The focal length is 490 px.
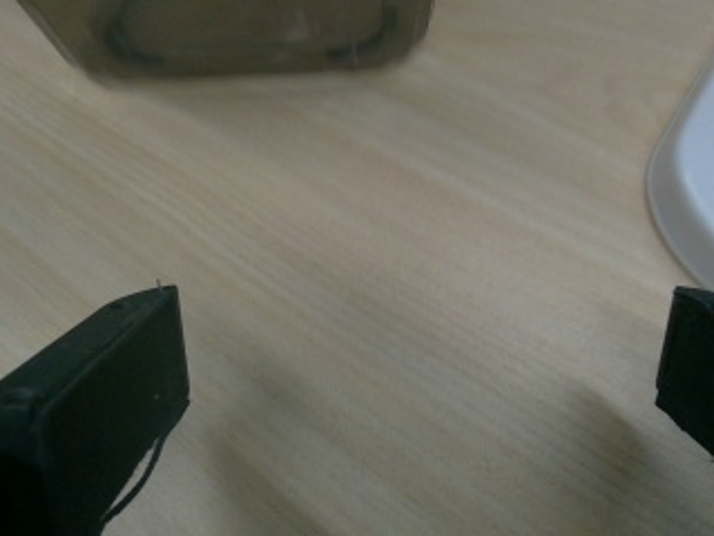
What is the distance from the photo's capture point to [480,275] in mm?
122

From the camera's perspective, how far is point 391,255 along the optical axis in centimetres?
12.6

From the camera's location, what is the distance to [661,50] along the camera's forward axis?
0.161m

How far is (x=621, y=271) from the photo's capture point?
0.393ft

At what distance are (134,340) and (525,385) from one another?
0.080 meters

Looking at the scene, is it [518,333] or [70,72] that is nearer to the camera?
[518,333]

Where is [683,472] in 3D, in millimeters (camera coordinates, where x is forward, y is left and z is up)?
(96, -67, -42)

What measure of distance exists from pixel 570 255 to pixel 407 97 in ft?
0.239

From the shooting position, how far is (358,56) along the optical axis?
0.518 ft

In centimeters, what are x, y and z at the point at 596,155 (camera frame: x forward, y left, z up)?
(13.9, -7.1, 3.3)

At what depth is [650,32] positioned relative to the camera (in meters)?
0.166

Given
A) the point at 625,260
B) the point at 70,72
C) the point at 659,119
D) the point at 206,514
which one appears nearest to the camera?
the point at 206,514

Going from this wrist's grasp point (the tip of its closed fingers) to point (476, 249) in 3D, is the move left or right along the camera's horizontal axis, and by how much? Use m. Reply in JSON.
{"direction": "right", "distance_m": 0.018}

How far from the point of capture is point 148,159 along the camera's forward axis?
0.487ft

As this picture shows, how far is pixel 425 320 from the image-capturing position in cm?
11.7

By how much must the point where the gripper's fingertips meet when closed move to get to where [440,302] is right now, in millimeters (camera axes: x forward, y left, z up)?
(7, -7, -2)

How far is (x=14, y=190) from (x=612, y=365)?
0.169 m

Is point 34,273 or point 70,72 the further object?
point 70,72

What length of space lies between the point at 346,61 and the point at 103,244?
3.66 inches

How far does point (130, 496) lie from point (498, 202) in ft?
0.368

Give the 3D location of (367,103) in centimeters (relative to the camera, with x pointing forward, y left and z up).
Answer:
(15.5, -0.3, 5.3)

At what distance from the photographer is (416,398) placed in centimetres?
10.7

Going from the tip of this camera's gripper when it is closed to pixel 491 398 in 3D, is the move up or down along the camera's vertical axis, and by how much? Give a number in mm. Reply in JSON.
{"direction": "down", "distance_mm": 23}

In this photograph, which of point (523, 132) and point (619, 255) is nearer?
point (619, 255)

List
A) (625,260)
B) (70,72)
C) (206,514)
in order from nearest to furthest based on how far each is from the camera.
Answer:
(206,514) → (625,260) → (70,72)

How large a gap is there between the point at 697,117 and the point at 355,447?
0.128 meters

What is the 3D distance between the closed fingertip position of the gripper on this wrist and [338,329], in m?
0.020
